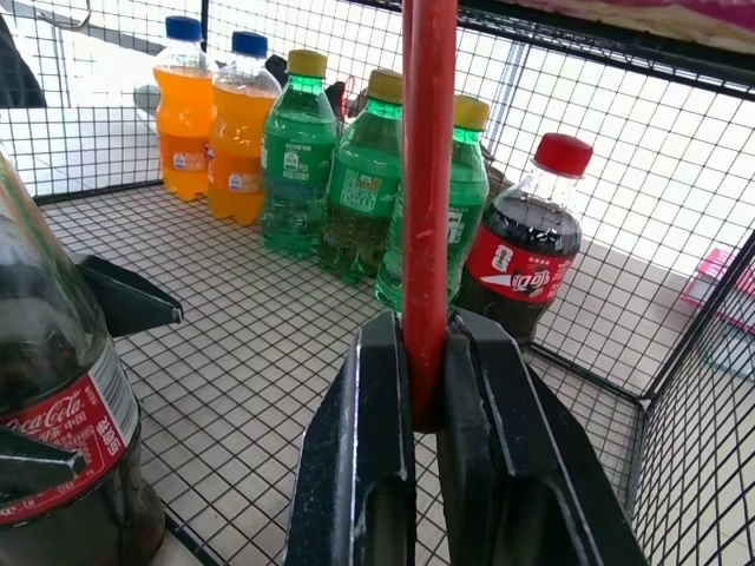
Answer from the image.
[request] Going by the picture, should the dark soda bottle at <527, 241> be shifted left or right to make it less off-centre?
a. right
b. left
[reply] b. left
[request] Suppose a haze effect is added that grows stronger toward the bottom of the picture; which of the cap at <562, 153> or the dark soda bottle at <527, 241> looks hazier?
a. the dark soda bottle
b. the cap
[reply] a. the dark soda bottle
